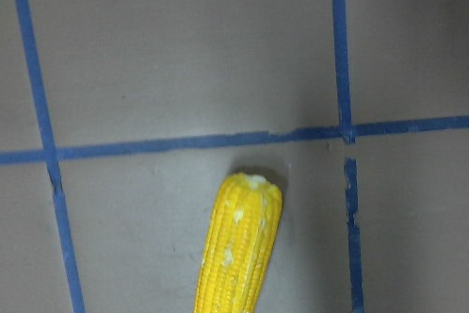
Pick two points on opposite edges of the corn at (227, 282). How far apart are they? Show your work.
Physical size ≈ 4.8 cm
Endpoints: (199, 276), (259, 290)
Apparent size = sqrt((259 - 199)^2 + (290 - 276)^2) = 62 px
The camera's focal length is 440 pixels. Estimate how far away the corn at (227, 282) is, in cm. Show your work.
Distance = focal length * physical size / apparent size = 440 * 4.8 / 62 = 34.1 cm
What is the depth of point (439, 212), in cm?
36.3
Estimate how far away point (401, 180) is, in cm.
35.7
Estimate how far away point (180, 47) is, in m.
0.335
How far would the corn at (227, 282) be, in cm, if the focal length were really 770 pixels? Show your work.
Distance = focal length * physical size / apparent size = 770 * 4.8 / 62 = 59.6 cm
